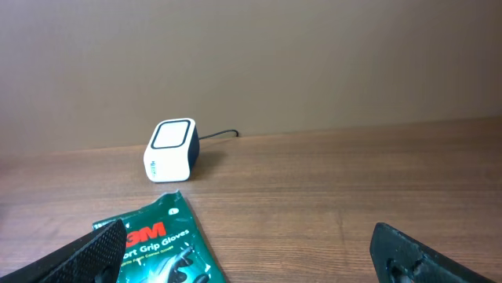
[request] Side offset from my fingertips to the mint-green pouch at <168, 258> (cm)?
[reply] 9.8 cm to the left
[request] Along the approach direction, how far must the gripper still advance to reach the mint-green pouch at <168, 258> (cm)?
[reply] 14.7 cm
